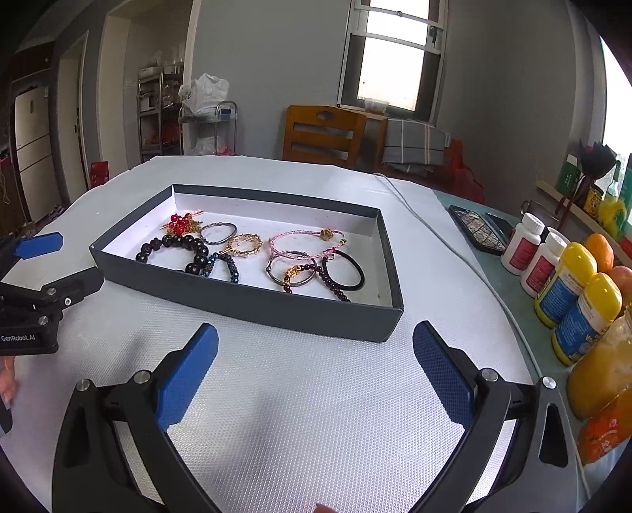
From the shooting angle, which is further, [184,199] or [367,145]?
[367,145]

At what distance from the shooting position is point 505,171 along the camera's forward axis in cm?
77.1

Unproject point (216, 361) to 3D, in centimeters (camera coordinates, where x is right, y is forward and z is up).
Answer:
(-6.9, 15.1, -7.3)

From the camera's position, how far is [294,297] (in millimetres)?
158

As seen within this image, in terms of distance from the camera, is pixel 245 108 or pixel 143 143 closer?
pixel 245 108

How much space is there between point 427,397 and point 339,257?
16.9 centimetres

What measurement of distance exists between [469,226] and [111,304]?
0.524 meters

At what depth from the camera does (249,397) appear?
0.134 metres

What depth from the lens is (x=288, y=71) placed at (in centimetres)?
97.6

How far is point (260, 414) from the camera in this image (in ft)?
0.413

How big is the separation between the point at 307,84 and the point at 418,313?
1257 millimetres

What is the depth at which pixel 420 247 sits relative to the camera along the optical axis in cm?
30.7

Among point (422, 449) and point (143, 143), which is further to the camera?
point (143, 143)

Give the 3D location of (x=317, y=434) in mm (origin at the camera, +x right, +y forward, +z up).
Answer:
(3, 119, -107)

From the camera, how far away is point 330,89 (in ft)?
3.388

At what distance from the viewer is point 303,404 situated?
13.6cm

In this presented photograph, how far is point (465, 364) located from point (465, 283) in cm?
22.7

